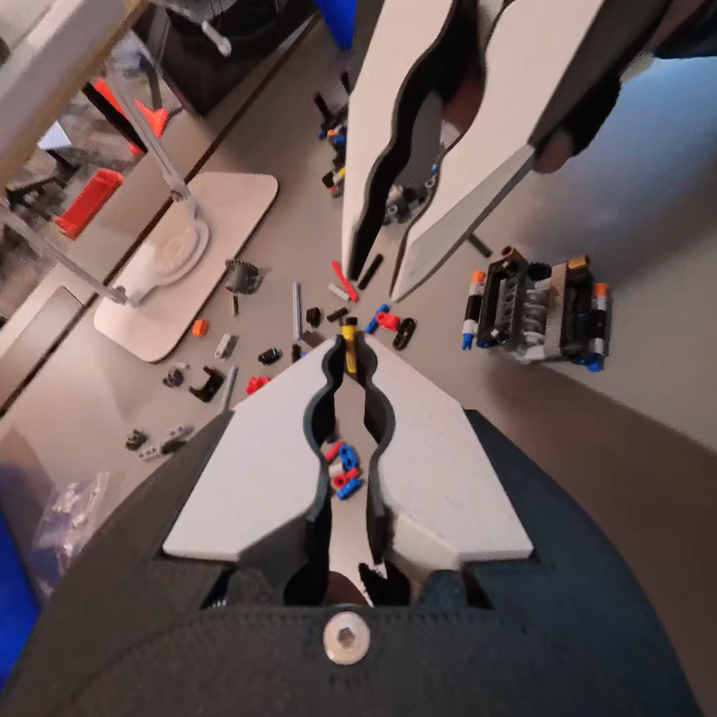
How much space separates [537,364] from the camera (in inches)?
8.15

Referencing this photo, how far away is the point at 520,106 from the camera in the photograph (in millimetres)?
117

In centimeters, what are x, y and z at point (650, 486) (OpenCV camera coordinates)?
(12.6, 5.6, 16.3)

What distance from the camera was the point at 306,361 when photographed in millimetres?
114

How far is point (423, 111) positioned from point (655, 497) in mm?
186

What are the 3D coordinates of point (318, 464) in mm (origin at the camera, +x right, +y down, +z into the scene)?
(-9, 23, 78)

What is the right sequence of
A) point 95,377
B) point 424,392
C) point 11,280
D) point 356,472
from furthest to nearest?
1. point 11,280
2. point 95,377
3. point 356,472
4. point 424,392

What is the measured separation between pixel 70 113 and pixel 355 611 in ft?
18.633

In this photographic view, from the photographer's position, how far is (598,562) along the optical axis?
0.061 meters

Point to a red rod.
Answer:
(344, 280)

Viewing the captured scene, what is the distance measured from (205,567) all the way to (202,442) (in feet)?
0.100

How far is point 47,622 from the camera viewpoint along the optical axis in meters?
0.051

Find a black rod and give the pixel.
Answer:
(370,271)

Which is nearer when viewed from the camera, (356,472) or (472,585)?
(472,585)

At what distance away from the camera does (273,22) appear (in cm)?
53.2

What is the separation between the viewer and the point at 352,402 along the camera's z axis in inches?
9.58

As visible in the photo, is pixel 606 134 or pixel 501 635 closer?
pixel 501 635

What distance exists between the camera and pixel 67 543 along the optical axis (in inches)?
11.17

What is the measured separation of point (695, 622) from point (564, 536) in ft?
0.445
